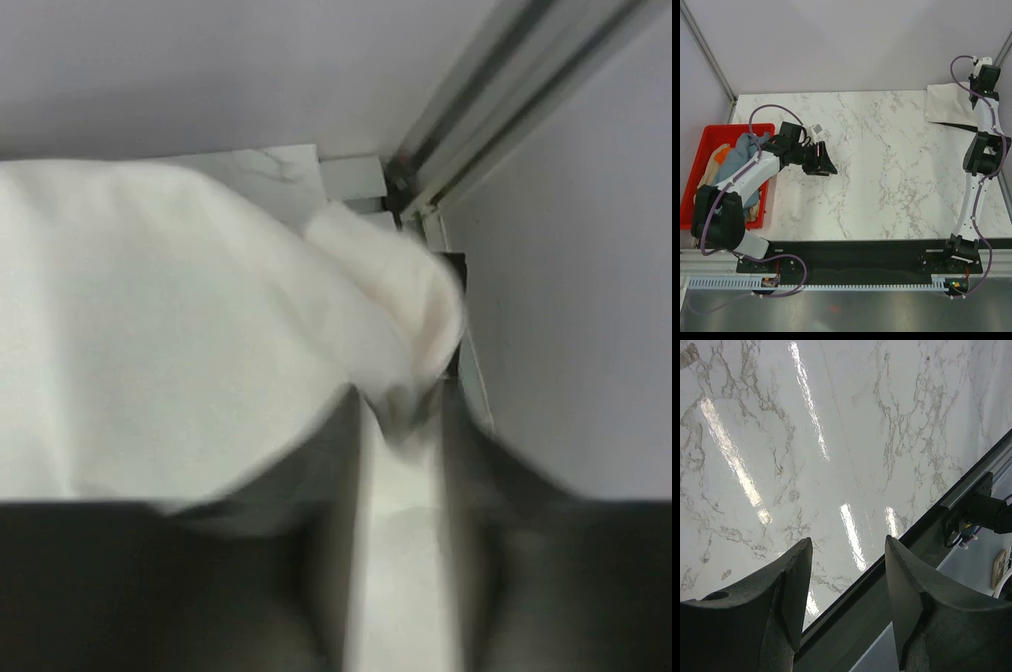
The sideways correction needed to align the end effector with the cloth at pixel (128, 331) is 91 mm to the left.
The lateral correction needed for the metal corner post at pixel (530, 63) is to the right.
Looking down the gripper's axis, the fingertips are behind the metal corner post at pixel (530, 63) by 112 mm.
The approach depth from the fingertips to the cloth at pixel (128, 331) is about 41 mm.
